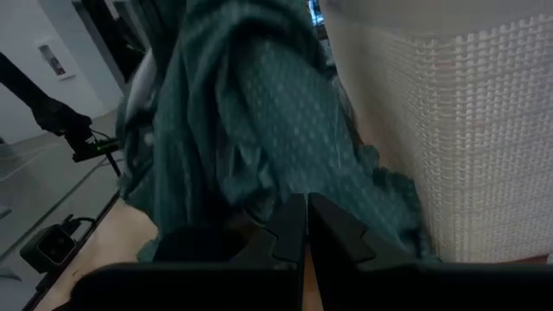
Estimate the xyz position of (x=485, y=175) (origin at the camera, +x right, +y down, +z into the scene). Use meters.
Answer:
(0.128, 0.012, 0.174)

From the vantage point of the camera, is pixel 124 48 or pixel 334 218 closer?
pixel 334 218

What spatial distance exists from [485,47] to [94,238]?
515mm

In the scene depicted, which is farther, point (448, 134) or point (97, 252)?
point (97, 252)

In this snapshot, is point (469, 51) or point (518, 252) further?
point (518, 252)

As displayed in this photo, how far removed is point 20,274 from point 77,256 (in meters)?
0.067

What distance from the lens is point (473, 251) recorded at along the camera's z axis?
0.704 ft

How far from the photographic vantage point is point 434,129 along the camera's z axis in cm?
17.1

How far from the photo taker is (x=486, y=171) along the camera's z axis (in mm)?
173

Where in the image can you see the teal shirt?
(251, 112)

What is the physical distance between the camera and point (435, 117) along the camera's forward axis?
16.5 cm

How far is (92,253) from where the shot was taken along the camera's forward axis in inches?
15.60

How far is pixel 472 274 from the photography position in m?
0.035

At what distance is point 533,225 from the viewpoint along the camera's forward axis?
0.198 m

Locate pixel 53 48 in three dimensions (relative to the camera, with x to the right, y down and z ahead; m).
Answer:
(-2.774, -1.324, 3.384)

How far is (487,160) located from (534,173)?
3.4 cm

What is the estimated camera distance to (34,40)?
3307mm
